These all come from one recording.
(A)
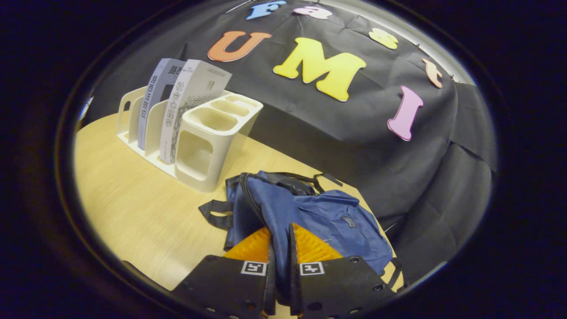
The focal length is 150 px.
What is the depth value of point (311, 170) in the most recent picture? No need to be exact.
Approximately 65 cm.
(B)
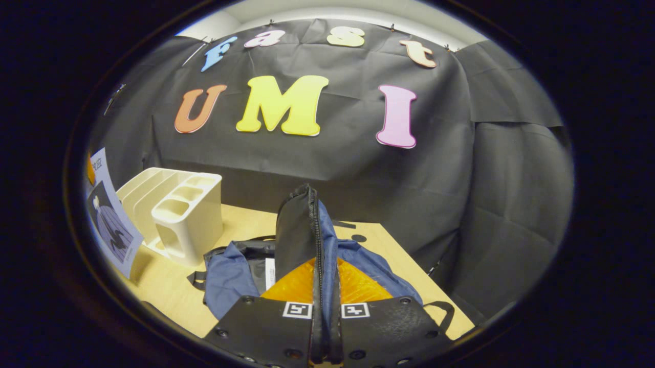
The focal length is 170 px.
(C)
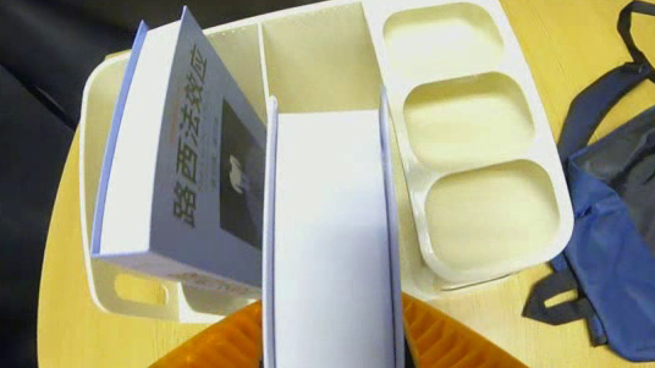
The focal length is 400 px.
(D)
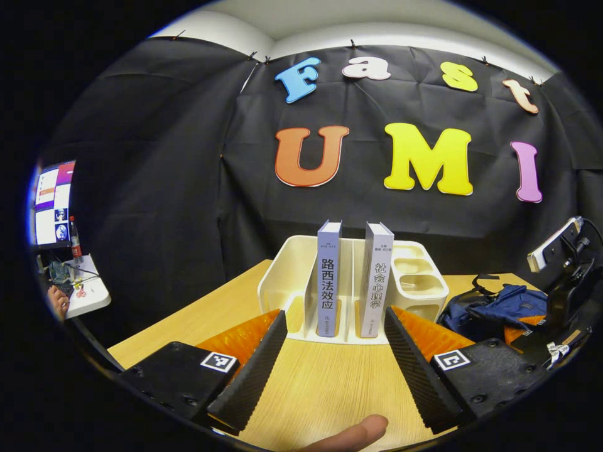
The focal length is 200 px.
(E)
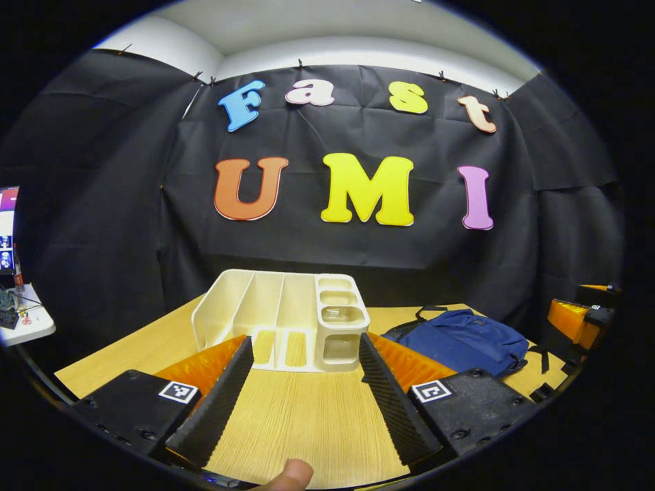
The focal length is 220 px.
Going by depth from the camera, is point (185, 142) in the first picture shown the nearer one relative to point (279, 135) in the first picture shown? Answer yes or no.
Yes.
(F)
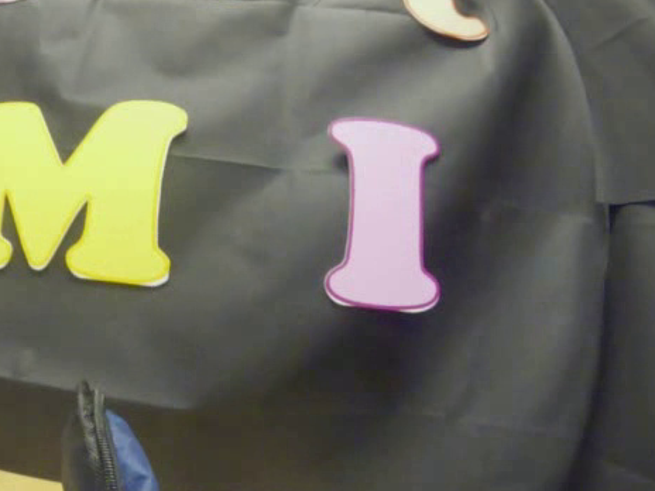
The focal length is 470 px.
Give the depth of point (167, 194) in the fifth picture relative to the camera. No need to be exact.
Approximately 70 cm.
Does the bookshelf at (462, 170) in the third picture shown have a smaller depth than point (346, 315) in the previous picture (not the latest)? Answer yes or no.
Yes.
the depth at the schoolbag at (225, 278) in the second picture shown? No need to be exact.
Approximately 26 cm.
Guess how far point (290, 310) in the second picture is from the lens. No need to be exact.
Approximately 6 cm.
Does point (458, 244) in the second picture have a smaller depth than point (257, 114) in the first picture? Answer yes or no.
No.
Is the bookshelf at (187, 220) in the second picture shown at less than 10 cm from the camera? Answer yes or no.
No.
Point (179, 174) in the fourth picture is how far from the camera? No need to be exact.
Approximately 66 cm.
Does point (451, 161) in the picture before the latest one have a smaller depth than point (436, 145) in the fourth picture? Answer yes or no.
No.
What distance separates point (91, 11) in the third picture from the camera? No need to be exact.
Approximately 47 cm.
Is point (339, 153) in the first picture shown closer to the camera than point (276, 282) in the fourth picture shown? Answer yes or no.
No.
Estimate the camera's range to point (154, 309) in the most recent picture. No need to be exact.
Approximately 58 cm.
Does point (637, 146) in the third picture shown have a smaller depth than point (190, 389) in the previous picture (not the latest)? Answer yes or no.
No.
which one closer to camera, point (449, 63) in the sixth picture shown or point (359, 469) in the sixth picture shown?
Point (359, 469) in the sixth picture shown.
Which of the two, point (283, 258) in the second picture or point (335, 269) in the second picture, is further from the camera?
Point (283, 258) in the second picture.
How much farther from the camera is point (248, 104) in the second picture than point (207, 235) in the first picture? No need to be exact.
36 cm.
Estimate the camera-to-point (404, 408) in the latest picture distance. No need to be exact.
Approximately 64 cm.
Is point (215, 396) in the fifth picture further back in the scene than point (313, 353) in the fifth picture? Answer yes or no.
No.
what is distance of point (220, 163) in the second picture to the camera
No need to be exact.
Approximately 61 cm.
